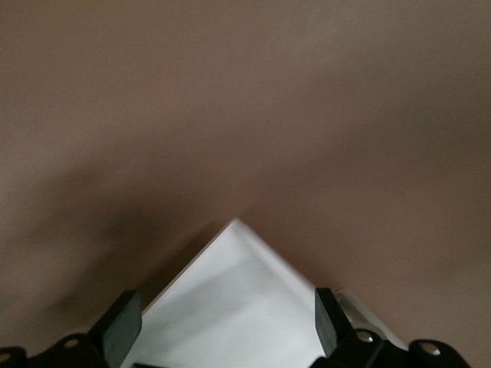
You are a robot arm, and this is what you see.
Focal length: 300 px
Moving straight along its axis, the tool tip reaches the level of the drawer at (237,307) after 5.6 inches.
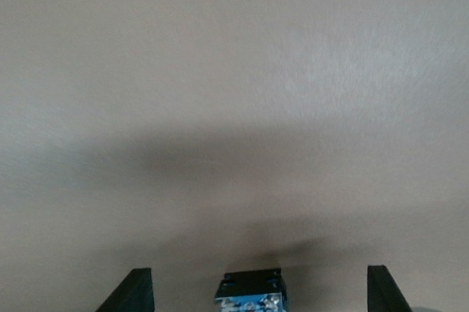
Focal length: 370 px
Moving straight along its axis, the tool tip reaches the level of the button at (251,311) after 0.3 inches.
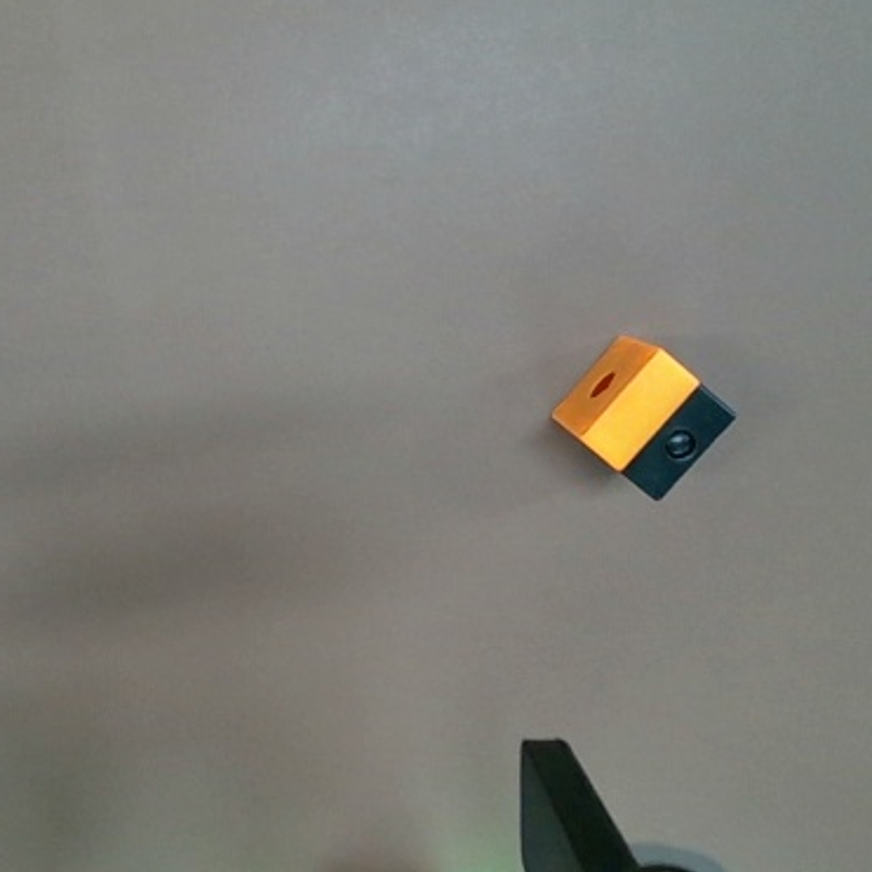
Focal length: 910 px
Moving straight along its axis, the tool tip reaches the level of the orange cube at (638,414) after 14.9 inches.
